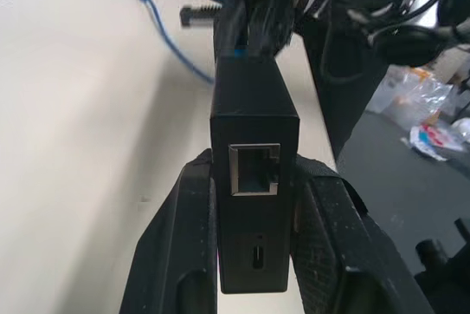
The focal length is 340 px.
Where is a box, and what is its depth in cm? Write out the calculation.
Pixel: (254, 186)
Edge pixels: (213, 174), (292, 174)
Size in pixels = 292 - 213 = 79 px
Real size ≈ 1.8 cm
Depth = focal length * real size / size in pixels = 340 * 1.8 / 79 = 7.7 cm
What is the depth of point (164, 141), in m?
0.271
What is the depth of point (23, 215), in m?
0.185
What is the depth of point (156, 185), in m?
0.235
